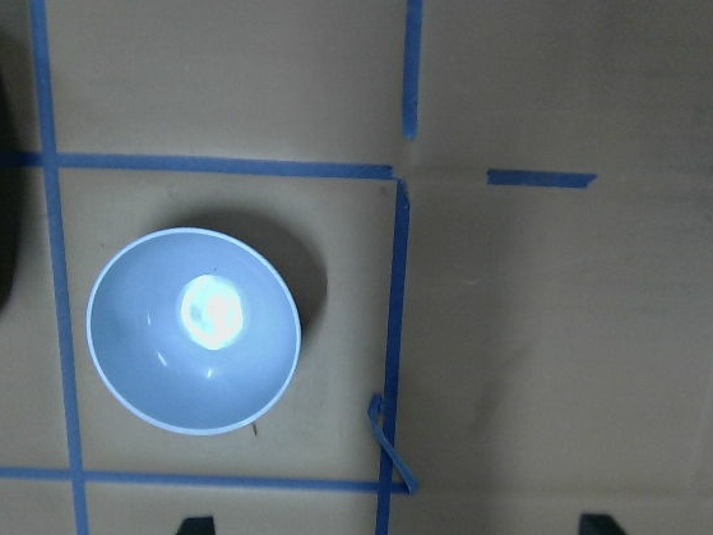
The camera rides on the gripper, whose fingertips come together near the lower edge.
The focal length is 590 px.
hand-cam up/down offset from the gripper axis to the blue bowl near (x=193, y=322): Up 0.019 meters
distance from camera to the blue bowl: 0.427 meters
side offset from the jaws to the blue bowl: Left 0.129 meters
